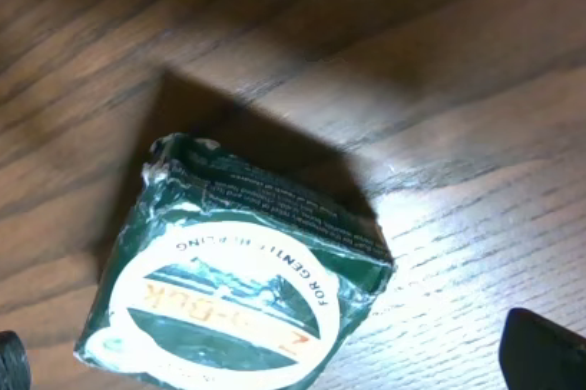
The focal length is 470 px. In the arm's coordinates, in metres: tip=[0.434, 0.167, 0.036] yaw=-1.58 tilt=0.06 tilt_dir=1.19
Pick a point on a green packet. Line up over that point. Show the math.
Green packet: pixel (248, 271)
Where the gripper would land: (256, 311)
Error right in the picture ~ -0.001 m
Error up in the picture ~ 0.011 m
Picture right, in the arm's axes = (cos(yaw), sin(yaw)) = (cos(-1.58), sin(-1.58)) = (-0.009, -1.000)
Picture up, in the arm's axes = (-sin(yaw), cos(yaw)) = (1.000, -0.009)
Move = error right * picture right + error up * picture up = -0.001 * (-0.009, -1.000) + 0.011 * (1.000, -0.009) = (0.011, 0.001) m
Target = tip + move = (0.434, 0.167) + (0.011, 0.001) = (0.445, 0.168) m
Length of the move = sqrt(0.011**2 + 0.001**2) = 0.011 m
Lined up before the move (within 0.02 m)? 0.011 < 0.02, so yes
